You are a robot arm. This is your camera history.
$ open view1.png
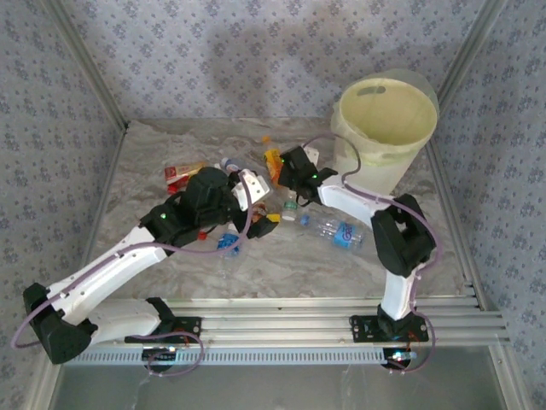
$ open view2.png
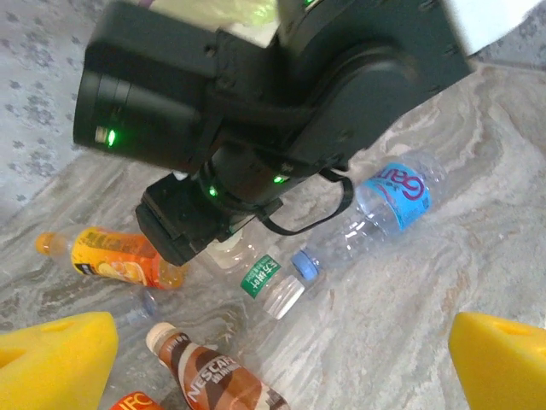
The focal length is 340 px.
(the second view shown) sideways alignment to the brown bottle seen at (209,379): left 2.4 inches
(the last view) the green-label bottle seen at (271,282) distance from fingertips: 8.1 inches
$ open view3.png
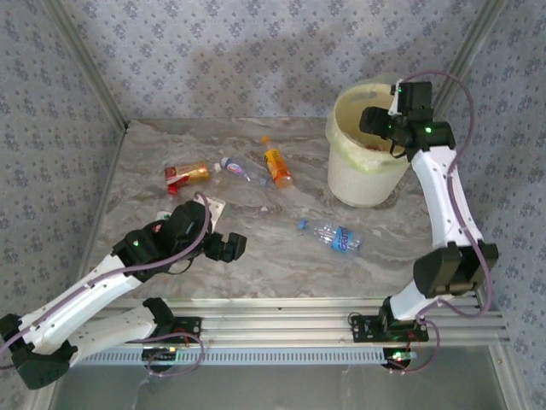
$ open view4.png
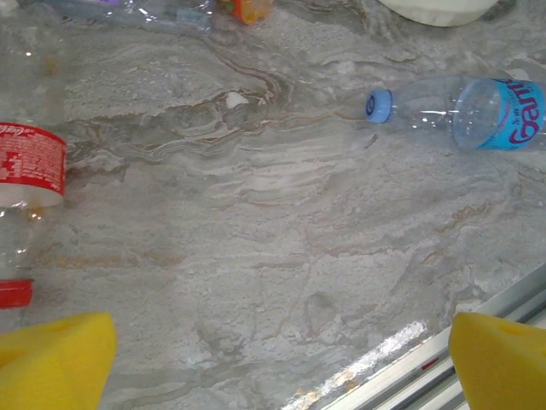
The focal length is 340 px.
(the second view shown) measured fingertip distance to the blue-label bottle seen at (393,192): 11.5 inches
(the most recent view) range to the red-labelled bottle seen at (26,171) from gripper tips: 9.1 inches
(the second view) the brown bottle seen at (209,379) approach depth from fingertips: 5.0 inches
